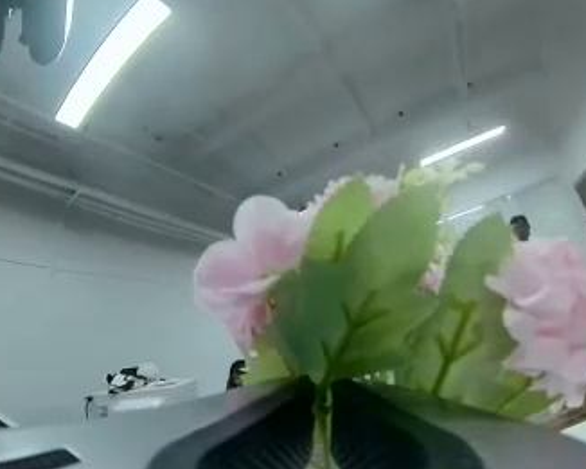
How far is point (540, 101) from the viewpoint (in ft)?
10.887

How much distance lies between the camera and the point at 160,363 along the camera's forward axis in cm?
330.3

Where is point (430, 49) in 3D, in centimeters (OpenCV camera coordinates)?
(160.6, -228.0, 268.2)

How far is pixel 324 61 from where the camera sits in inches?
110.48

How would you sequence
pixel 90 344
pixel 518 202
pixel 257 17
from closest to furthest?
pixel 257 17, pixel 90 344, pixel 518 202

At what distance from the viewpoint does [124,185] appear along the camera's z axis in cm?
375.6

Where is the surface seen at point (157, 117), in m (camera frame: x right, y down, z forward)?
(-1.702, -1.440, 3.118)

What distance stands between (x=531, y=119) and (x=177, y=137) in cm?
589.3

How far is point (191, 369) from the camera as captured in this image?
3.571m

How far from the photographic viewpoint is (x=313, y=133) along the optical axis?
3.838 meters

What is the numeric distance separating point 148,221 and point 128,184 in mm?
805

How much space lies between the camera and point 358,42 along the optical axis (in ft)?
8.558

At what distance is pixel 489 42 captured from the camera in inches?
98.05

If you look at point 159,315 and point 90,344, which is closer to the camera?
point 90,344

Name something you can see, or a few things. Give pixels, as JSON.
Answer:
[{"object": "flowers", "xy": [378, 284]}]

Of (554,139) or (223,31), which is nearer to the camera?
(223,31)

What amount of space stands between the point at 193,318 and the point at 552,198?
5981 mm

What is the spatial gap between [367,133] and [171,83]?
278.1 cm
